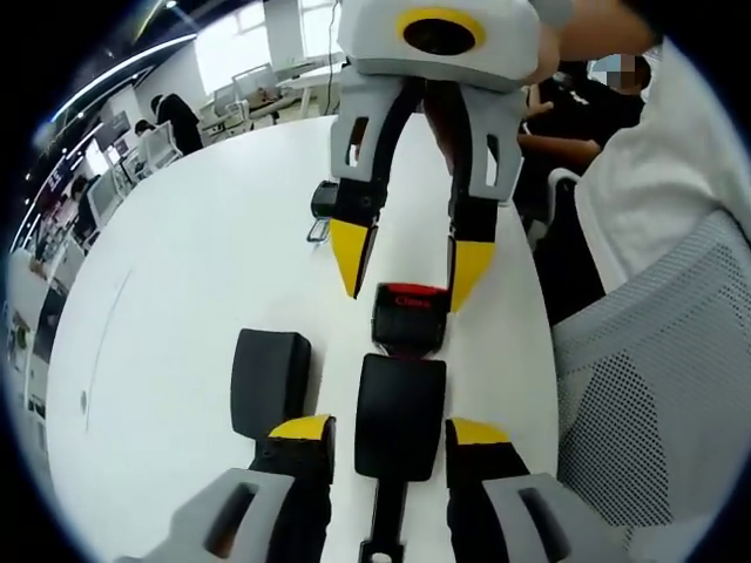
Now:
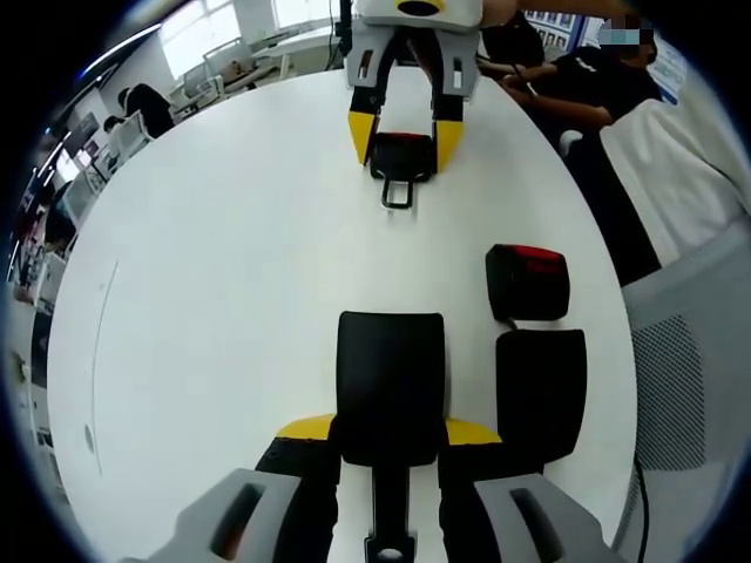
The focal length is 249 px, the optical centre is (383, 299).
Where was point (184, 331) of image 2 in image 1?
[170, 321]
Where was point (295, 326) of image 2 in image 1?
[234, 326]
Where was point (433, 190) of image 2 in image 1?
hidden
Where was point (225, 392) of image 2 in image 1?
[185, 364]
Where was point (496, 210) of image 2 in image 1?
[408, 248]
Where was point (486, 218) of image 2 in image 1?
[394, 255]
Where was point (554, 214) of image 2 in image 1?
hidden
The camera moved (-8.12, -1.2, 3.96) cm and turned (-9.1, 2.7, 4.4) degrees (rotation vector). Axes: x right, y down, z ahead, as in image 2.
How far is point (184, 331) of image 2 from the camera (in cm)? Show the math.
In image 1: (170, 321)
Lens distortion: too large to triangulate
Depth by eye ~ 13.6 cm
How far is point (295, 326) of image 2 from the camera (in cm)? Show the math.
In image 1: (234, 326)
Lens distortion: too large to triangulate
Depth by eye ~ 13.9 cm
